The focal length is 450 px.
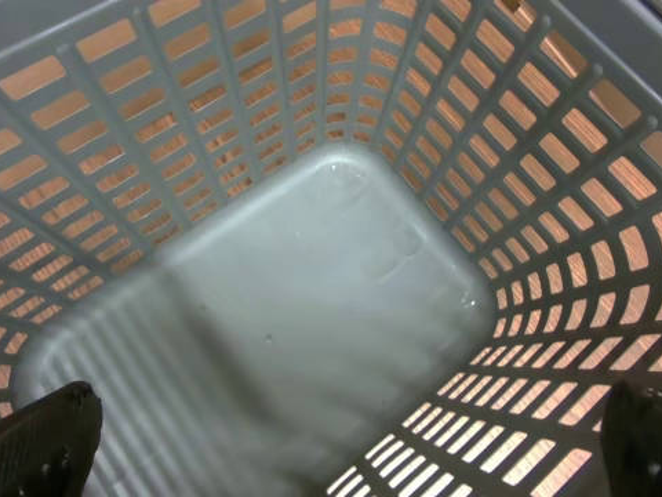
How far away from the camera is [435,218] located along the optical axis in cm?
39.7

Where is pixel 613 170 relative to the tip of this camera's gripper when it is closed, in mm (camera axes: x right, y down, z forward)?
(145, -74, 133)

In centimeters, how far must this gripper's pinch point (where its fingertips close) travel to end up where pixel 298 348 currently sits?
28.5

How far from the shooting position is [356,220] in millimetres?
408

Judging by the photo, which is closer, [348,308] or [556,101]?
[556,101]

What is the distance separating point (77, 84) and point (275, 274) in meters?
0.215

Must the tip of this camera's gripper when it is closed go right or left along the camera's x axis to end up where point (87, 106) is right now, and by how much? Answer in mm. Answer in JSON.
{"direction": "left", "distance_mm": 125}

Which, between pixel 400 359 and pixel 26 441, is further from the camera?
pixel 400 359

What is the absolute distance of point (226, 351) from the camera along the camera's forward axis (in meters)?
0.371

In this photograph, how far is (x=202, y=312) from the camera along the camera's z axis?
0.378m

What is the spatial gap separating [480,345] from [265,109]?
257 mm

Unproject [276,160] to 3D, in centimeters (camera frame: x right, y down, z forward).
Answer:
(-4.7, -7.5, 38.7)

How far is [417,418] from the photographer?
0.337 m

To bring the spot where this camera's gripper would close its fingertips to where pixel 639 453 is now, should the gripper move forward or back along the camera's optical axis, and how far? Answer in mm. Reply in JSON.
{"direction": "back", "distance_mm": 29}

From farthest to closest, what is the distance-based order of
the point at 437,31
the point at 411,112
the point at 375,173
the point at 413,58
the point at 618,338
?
1. the point at 375,173
2. the point at 411,112
3. the point at 413,58
4. the point at 437,31
5. the point at 618,338

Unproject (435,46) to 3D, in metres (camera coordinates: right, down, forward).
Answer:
(0.065, -0.126, 0.278)

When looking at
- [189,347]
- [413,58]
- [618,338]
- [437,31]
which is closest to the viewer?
[618,338]

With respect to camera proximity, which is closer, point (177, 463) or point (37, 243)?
point (37, 243)

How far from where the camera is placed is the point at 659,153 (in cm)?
20.3

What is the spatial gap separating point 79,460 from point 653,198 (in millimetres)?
254

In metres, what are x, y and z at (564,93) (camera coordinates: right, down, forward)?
(0.119, -0.079, 0.224)

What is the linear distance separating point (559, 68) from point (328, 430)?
11.65 inches

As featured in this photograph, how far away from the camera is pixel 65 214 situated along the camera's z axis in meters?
0.280

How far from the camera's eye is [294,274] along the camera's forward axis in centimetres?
39.2

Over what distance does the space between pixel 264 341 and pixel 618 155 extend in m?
0.281

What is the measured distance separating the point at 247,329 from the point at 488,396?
0.645 ft

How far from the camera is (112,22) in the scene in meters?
0.202
